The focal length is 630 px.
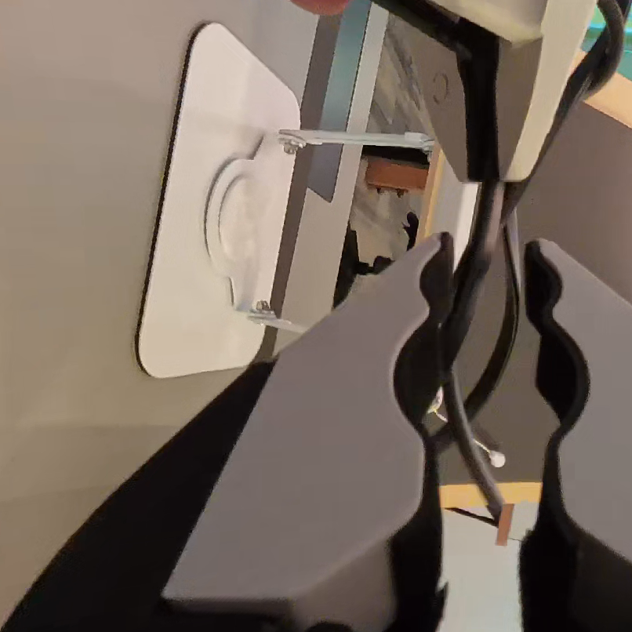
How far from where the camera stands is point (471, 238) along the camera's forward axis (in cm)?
14.5

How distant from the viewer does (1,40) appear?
302mm

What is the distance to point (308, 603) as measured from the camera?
0.218 feet

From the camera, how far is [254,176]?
49.4 centimetres

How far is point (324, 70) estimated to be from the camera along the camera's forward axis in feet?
1.979

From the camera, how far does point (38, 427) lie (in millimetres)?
365

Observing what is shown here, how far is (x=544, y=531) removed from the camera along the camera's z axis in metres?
0.072

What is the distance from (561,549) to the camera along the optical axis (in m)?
0.067
